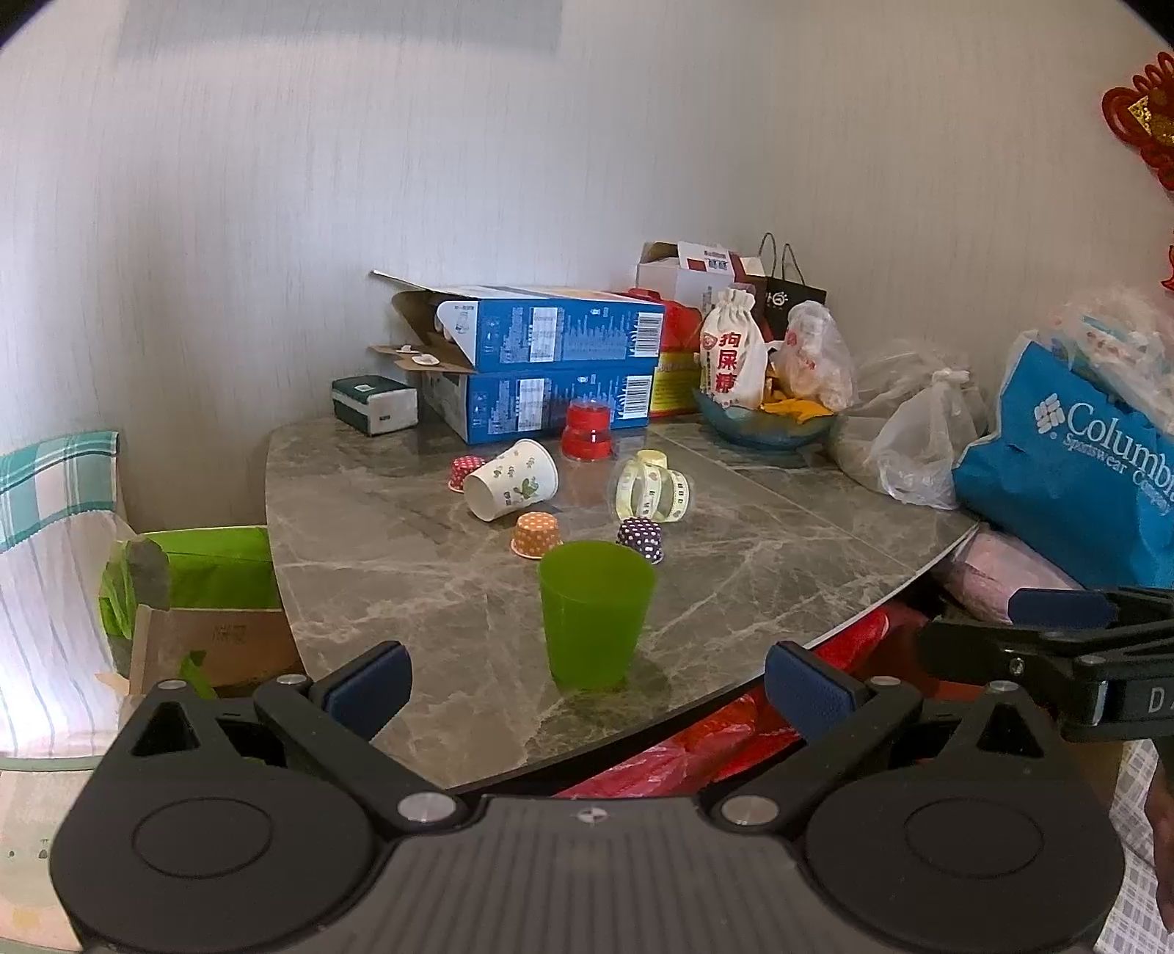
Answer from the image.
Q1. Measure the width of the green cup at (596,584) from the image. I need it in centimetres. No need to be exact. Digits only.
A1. 6

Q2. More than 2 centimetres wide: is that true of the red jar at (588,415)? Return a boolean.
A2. true

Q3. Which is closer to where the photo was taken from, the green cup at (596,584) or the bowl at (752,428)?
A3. green cup

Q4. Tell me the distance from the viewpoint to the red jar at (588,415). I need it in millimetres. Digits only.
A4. 681

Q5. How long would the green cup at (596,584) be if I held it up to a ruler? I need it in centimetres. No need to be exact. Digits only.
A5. 10

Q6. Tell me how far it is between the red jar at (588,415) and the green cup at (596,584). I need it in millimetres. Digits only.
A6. 381

